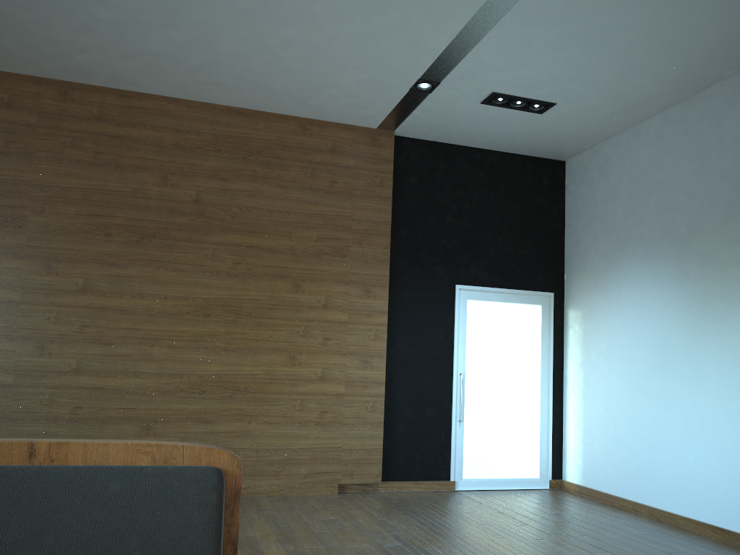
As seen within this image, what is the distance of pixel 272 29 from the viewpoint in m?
4.78

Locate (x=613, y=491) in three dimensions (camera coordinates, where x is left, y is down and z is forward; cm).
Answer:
(-238, 179, 624)

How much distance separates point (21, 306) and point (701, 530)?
598 cm

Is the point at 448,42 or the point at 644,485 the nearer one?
the point at 448,42

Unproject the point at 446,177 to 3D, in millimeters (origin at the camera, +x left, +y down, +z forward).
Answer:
(-836, -1409, 6958)

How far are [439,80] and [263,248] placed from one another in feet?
7.38

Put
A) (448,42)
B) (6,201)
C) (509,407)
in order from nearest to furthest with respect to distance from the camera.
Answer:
(448,42) → (6,201) → (509,407)

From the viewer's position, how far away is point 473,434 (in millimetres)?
6825

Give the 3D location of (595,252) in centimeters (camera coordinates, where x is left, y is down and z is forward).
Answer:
(-238, -58, 678)

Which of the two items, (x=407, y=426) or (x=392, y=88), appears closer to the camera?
(x=392, y=88)

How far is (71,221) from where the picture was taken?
5.72 metres

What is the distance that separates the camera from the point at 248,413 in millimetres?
6037

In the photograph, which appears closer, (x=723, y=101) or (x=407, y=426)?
(x=723, y=101)

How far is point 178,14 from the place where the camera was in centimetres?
463

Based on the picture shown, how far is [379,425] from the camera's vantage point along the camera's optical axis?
6.40 meters

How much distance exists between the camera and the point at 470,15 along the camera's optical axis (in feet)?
14.7

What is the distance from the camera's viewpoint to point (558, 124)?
6360 mm

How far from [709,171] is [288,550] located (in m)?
4.50

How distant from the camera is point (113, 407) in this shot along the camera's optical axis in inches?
224

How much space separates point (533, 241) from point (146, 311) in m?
4.19

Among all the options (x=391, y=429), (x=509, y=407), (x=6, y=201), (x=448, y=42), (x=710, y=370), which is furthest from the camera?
(x=509, y=407)

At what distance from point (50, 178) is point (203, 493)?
5.85 metres

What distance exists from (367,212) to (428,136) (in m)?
1.10
